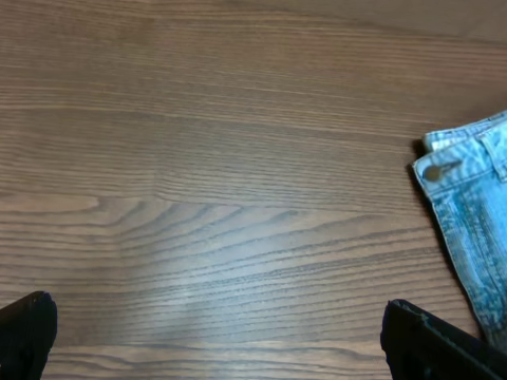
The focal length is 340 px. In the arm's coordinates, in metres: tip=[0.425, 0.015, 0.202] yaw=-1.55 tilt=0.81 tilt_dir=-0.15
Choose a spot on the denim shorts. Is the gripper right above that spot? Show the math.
Denim shorts: pixel (487, 170)
Spot straight below the gripper: (175, 312)
Gap right in the picture ≈ 0.312 m
Gap up in the picture ≈ 0.141 m
Picture right, in the arm's axes = (cos(yaw), sin(yaw)) = (cos(-1.55), sin(-1.55)) = (0.021, -1.000)
Picture up, in the arm's axes = (-sin(yaw), cos(yaw)) = (1.000, 0.021)
Move = gap right × picture right + gap up × picture up = 0.312 × (0.021, -1.000) + 0.141 × (1.000, 0.021) = (0.148, -0.309) m
Target = tip + move = (0.425, 0.015) + (0.148, -0.309) = (0.573, -0.294) m
Length of the move = √(0.148² + (-0.309)²) = 0.343 m
Lined up (within 0.02 m)? 0.343 ≥ 0.02, so no
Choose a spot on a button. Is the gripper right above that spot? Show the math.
Button: pixel (433, 170)
Spot straight below the gripper: (175, 312)
Gap right in the picture ≈ 0.262 m
Gap up in the picture ≈ 0.143 m
Picture right, in the arm's axes = (cos(yaw), sin(yaw)) = (cos(-1.55), sin(-1.55)) = (0.021, -1.000)
Picture up, in the arm's axes = (-sin(yaw), cos(yaw)) = (1.000, 0.021)
Move = gap right × picture right + gap up × picture up = 0.262 × (0.021, -1.000) + 0.143 × (1.000, 0.021) = (0.149, -0.259) m
Target = tip + move = (0.425, 0.015) + (0.149, -0.259) = (0.574, -0.244) m
Length of the move = √(0.149² + (-0.259)²) = 0.299 m
Lined up (within 0.02 m)? 0.299 ≥ 0.02, so no
